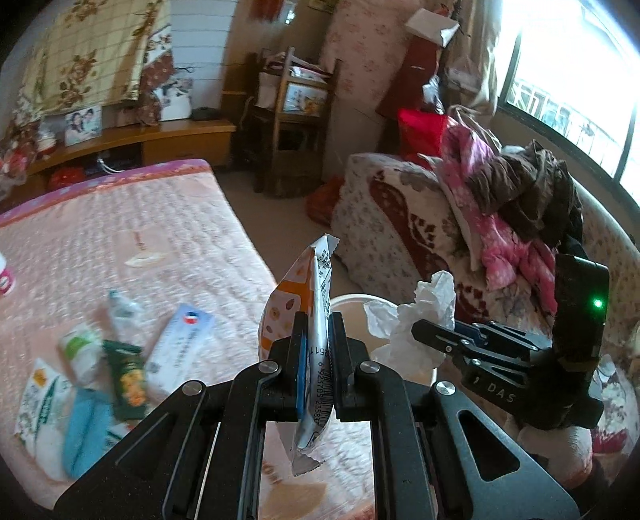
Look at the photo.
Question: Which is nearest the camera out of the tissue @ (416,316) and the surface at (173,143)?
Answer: tissue @ (416,316)

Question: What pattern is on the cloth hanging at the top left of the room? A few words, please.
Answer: Checks with floral motifs

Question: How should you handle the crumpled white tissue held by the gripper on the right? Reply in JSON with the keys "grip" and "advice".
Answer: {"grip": "light pinch", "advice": "Move it gently so it doesn't tear, and release it only once it is over the bin."}

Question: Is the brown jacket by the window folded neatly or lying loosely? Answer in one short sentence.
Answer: It is lying loosely in a heap on the sofa.

